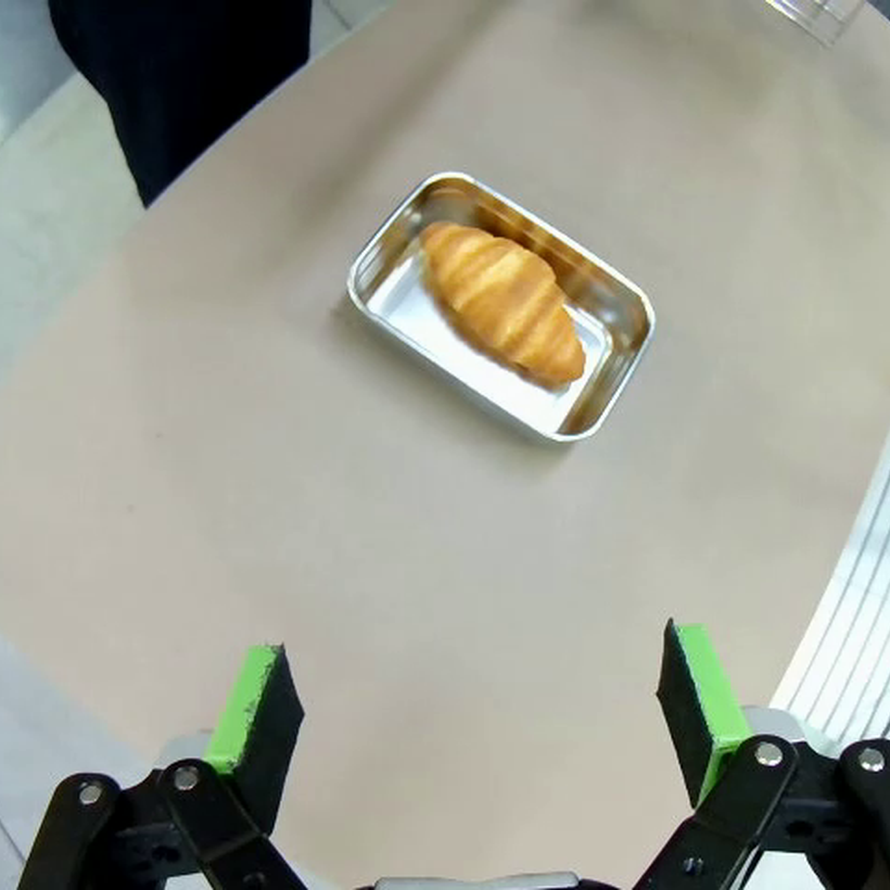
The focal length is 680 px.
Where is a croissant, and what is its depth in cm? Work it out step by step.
Pixel: (497, 292)
Endpoints: (423, 248), (581, 348)
Apparent size = sqrt((581 - 423)^2 + (348 - 248)^2) = 187 px
Real size ≈ 13.0 cm
Depth = focal length * real size / apparent size = 680 * 13.0 / 187 = 47.3 cm
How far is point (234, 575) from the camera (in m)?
0.411
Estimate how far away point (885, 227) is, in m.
0.581
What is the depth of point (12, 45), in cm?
141.8
